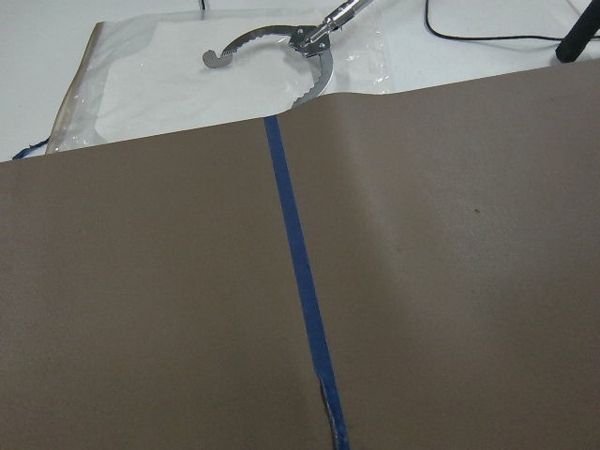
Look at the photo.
**the depth at the spot at <187, 274>?**
27.8 cm

**Next: depth of the spot at <560, 186> minus depth of the spot at <143, 431>.**
6.3 cm

**Estimate depth: the spot at <549, 248>.**
27.4 cm

**In terms of distance to the camera, which is greater: the spot at <459, 307> or the spot at <122, 17>?**
The spot at <122, 17>

